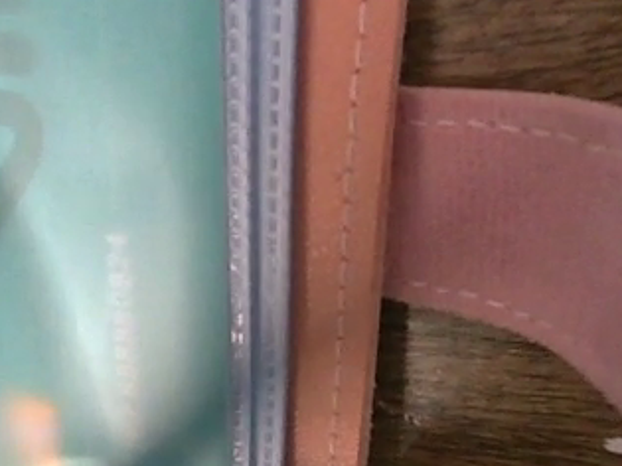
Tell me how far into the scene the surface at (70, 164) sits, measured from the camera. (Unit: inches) 3.1 inches
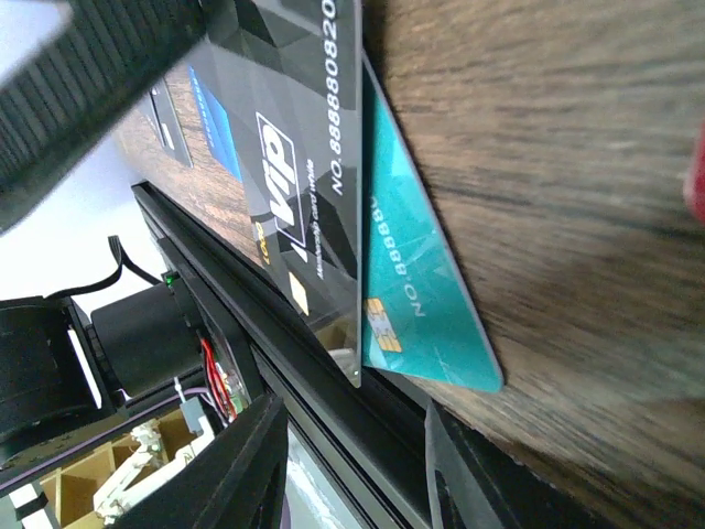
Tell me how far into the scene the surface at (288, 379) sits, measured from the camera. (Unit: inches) 6.7 inches
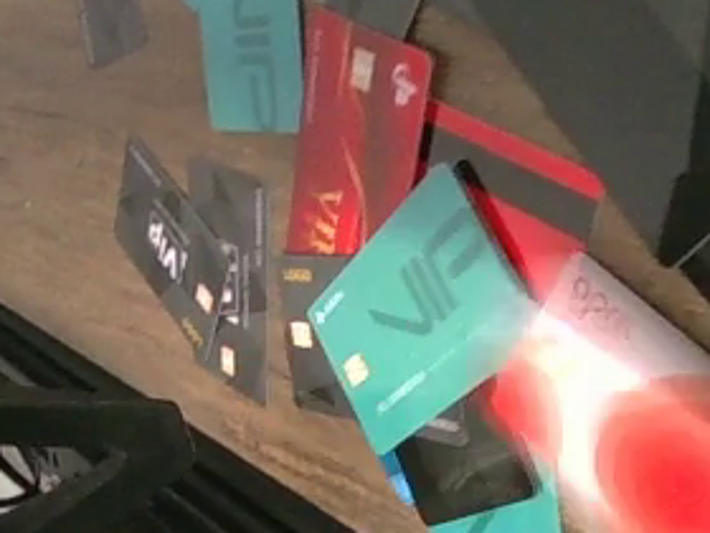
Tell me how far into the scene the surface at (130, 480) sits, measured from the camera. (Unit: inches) 8.2 inches
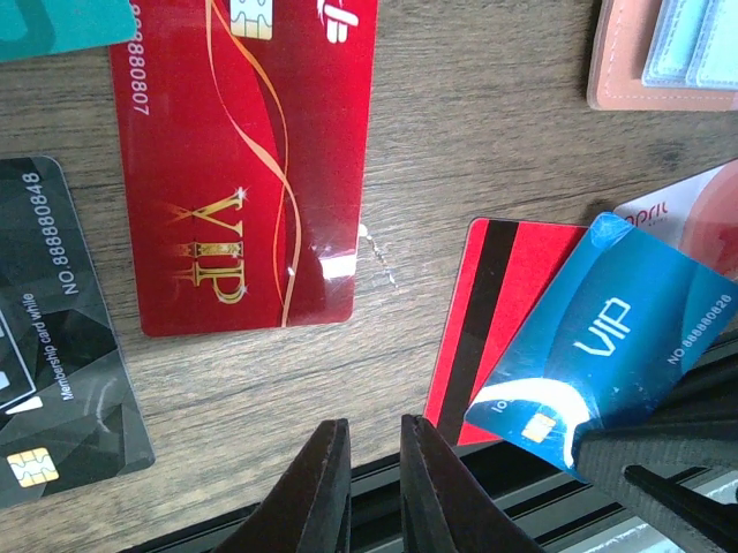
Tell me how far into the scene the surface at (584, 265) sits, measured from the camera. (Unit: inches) 5.8 inches
